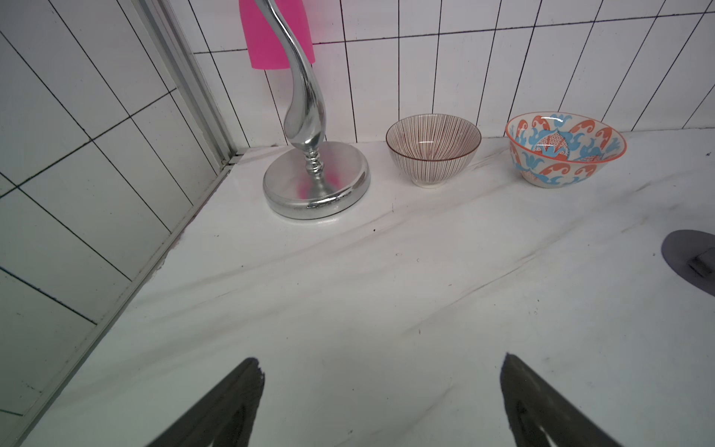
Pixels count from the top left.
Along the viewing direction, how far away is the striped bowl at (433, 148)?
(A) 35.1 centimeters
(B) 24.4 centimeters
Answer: A
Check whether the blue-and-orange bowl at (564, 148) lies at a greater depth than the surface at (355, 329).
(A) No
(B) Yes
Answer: B
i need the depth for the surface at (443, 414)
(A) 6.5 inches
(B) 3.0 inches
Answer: A
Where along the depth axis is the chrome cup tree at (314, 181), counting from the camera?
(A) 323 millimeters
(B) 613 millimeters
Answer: A
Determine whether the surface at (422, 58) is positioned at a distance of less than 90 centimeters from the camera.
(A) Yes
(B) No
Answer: A
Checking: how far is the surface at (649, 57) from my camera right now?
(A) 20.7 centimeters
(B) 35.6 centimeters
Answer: B
